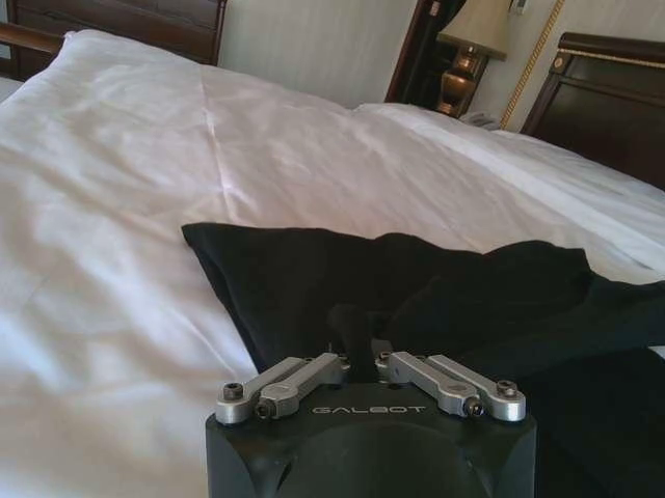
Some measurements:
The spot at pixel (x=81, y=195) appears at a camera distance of 15.4 inches.
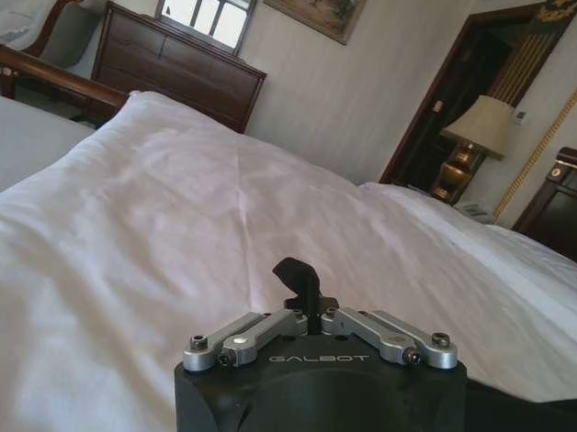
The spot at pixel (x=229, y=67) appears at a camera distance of 106.8 inches.
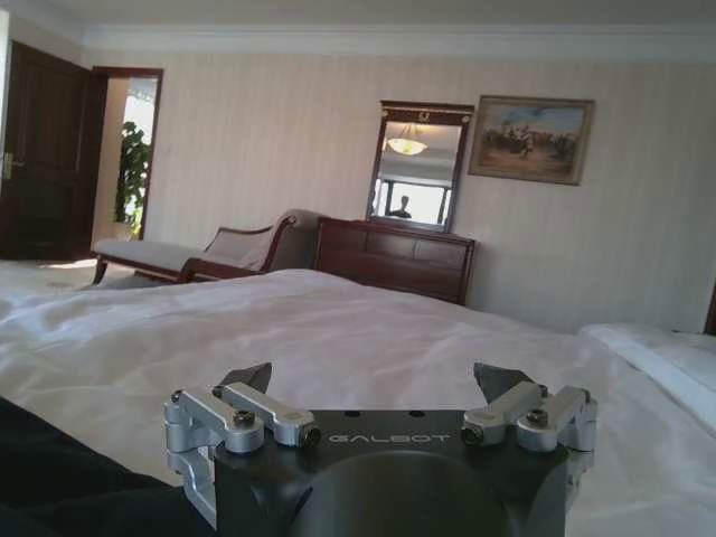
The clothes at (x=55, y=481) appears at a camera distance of 11.5 inches.
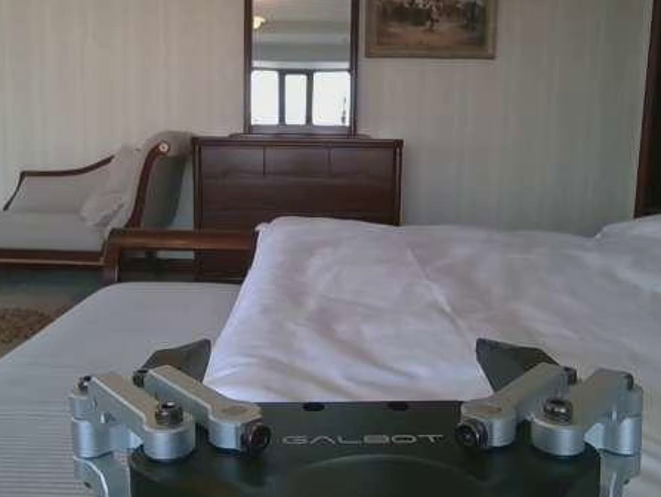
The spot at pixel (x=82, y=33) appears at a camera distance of 138.1 inches.
